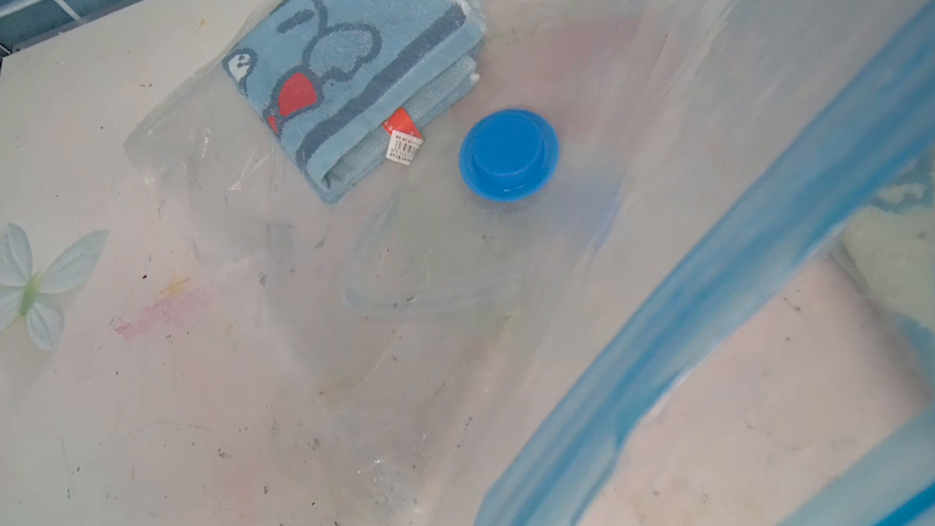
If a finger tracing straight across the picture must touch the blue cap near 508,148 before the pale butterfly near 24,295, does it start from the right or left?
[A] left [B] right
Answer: [B]
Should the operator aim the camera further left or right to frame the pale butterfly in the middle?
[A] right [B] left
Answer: [B]
